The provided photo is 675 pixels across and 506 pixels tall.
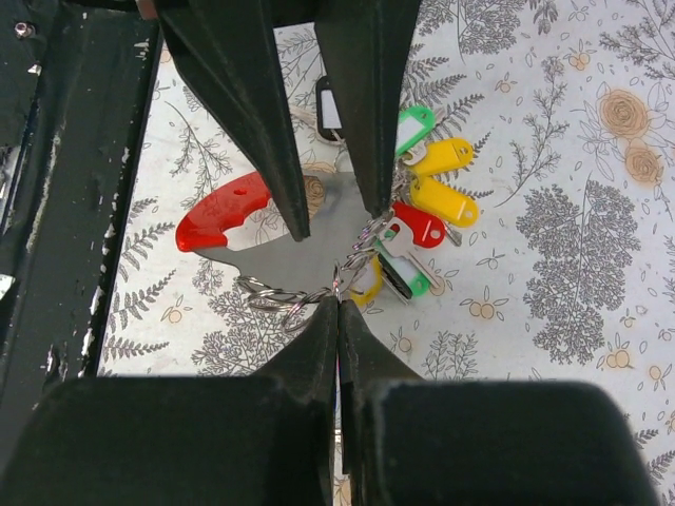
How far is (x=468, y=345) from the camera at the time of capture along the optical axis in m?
0.258

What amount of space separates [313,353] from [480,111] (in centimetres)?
25.5

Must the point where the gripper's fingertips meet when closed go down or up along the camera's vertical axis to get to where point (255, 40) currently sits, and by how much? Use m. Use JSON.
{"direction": "up", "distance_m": 0.071}

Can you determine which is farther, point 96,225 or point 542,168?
point 542,168

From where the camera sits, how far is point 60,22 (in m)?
0.267

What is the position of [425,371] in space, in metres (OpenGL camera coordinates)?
(0.051, -0.070, -0.252)

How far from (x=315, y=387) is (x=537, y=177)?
268mm

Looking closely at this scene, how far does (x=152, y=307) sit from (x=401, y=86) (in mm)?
195

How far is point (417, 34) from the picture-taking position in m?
0.296

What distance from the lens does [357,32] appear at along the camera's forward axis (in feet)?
0.382

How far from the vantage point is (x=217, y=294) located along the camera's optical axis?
0.813 feet

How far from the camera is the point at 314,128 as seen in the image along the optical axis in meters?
0.275

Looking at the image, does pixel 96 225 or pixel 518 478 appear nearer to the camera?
pixel 518 478

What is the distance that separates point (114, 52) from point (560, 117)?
0.311 metres

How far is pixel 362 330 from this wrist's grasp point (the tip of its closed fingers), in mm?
39

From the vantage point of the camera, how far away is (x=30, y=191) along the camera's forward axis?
0.247m

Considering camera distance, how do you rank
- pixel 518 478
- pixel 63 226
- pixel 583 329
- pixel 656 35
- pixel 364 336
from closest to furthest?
pixel 518 478 < pixel 364 336 < pixel 63 226 < pixel 583 329 < pixel 656 35

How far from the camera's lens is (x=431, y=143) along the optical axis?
27.9 cm

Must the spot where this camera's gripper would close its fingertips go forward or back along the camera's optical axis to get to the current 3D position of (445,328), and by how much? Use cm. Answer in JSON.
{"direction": "forward", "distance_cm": 10.9}

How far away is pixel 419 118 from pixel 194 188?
0.509ft

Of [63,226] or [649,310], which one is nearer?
[63,226]

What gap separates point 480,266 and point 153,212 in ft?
0.686

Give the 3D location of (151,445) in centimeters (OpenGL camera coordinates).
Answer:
(-1.4, -1.4, -3.1)

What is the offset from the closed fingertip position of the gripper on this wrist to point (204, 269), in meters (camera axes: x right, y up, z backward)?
(-0.082, 0.012, -0.100)

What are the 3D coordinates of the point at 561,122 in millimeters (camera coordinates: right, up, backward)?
(159, 97, -295)

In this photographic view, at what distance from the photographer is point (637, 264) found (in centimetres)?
28.0

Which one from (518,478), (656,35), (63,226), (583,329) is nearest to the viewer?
(518,478)
